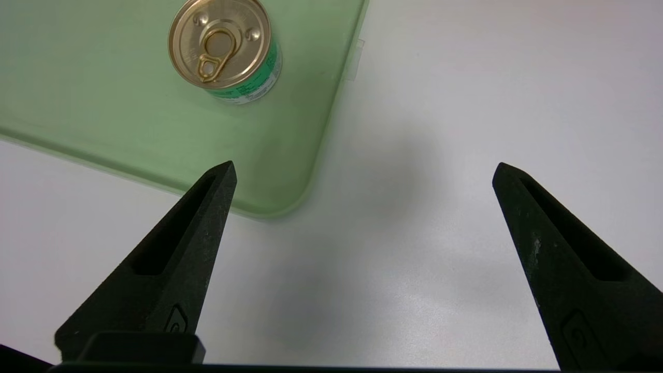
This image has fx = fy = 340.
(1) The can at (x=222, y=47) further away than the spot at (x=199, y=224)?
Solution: yep
